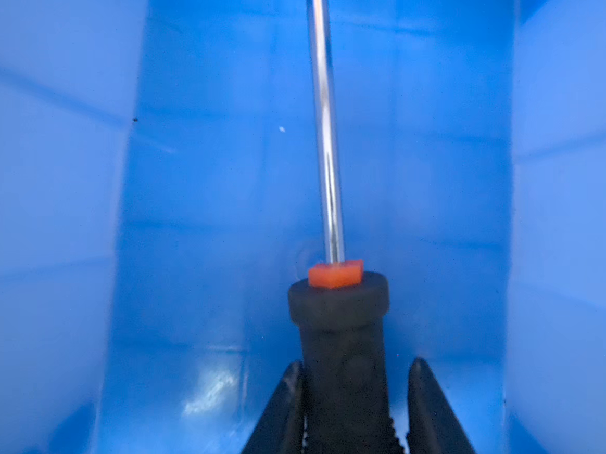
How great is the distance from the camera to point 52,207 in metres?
0.097

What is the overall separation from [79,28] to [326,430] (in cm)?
10.8

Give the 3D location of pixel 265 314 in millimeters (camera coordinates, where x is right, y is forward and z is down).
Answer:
(-11, 120, 26)

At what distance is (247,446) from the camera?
6.9cm

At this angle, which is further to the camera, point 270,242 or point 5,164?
point 270,242

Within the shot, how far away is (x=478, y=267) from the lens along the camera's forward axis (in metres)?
0.113

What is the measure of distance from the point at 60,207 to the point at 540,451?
14.5 cm

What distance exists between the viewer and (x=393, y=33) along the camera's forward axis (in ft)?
0.367

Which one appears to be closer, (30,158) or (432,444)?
(432,444)

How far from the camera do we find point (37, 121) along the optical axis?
0.089 meters

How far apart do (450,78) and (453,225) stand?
0.157 feet

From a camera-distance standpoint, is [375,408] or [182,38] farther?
[182,38]

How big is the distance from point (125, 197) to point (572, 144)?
0.435 feet

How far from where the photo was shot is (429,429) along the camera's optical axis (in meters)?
0.068

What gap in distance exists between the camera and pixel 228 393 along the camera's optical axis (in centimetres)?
12.4

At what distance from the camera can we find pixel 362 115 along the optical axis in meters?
0.114

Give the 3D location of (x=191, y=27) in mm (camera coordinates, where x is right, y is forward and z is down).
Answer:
(-36, 117, -62)

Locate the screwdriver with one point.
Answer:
(343,332)
